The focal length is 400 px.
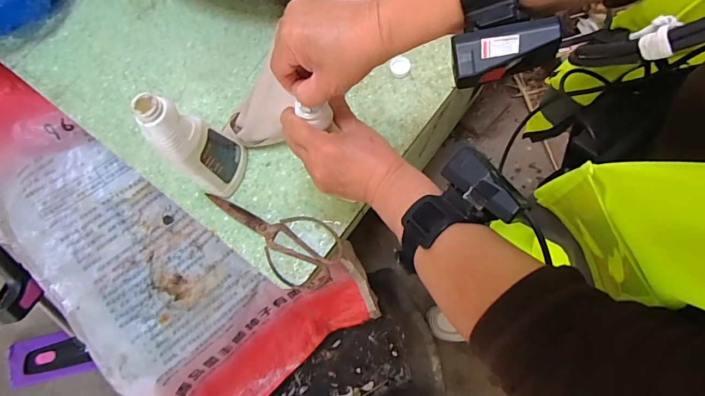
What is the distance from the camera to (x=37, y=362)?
1155 mm

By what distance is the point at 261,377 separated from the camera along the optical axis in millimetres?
982

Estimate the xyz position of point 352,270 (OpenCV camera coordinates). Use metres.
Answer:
(-0.001, 0.166, 0.912)

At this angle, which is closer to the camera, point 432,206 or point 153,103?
point 432,206

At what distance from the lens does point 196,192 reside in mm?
585

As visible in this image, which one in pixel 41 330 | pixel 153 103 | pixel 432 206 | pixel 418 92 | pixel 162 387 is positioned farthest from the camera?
pixel 41 330

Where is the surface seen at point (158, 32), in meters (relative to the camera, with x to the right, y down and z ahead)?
(-0.326, -0.278, 0.671)

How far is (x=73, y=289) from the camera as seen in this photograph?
0.841m

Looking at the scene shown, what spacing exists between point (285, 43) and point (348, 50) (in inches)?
1.93

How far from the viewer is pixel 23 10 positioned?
63.0cm

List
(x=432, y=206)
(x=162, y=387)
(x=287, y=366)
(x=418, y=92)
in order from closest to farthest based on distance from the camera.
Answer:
(x=432, y=206) < (x=418, y=92) < (x=162, y=387) < (x=287, y=366)

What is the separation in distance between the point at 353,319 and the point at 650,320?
0.844 m

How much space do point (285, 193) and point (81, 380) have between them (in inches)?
42.06

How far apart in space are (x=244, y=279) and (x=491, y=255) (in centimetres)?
65.5

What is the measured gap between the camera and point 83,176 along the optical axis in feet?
2.919

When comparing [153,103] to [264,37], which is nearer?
[153,103]

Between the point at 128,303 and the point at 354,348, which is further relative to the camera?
the point at 354,348

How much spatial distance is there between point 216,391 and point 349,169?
810 mm

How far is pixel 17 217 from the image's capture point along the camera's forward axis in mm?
843

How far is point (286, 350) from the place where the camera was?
39.33 inches

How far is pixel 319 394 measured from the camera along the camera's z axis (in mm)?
1103

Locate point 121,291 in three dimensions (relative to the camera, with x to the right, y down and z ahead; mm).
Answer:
(-493, 200, 853)

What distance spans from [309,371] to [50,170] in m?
0.802
